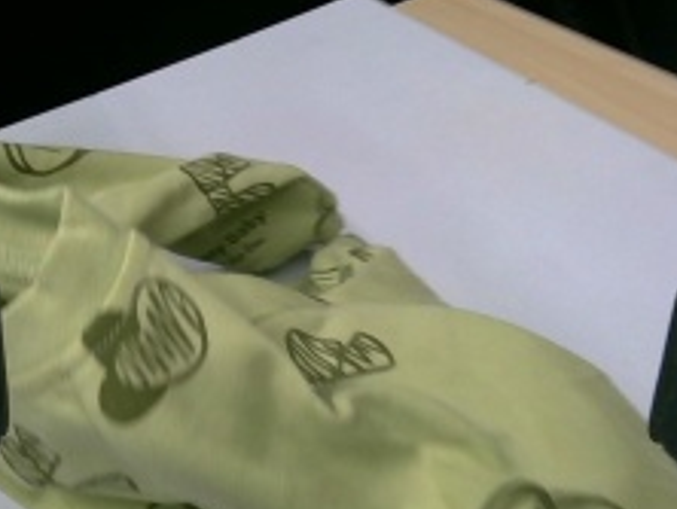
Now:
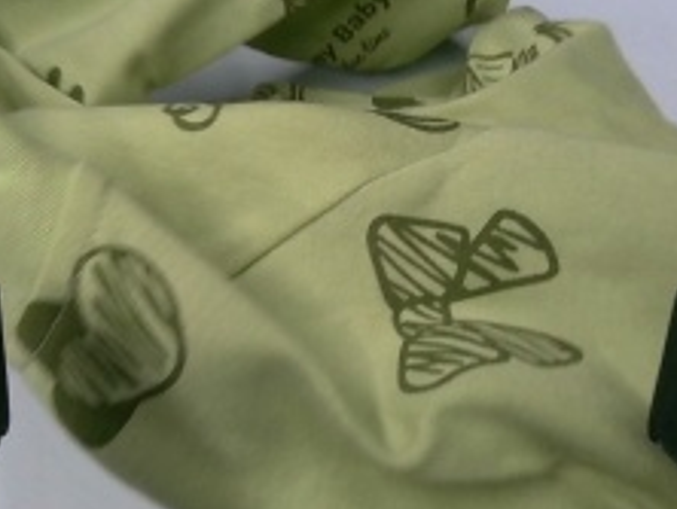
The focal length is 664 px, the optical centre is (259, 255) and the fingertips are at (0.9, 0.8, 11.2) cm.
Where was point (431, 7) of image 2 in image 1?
[294, 226]
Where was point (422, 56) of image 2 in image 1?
[284, 261]
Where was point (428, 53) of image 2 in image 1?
[288, 259]
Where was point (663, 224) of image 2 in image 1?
[449, 344]
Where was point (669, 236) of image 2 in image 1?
[453, 350]
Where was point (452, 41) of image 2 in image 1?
[307, 251]
